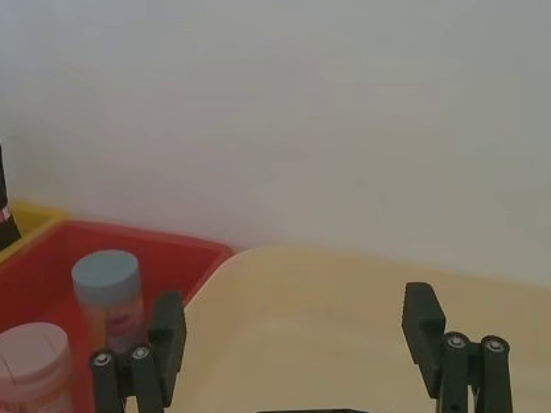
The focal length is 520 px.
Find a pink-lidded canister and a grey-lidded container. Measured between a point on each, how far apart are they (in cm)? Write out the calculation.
Pink-lidded canister: pixel (28, 364), depth ~ 30.1 cm
Grey-lidded container: pixel (107, 279), depth ~ 38.1 cm
Difference across the image ~ 4.4 cm
Depth difference = 38.1 - 30.1 = 8.0 cm
Straight-line distance = sqrt(difference across the image**2 + depth difference**2) = sqrt(4.4**2 + 8.0**2) = 9.1 cm
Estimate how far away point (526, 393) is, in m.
0.362
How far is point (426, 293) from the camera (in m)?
0.174
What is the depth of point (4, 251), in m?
0.438
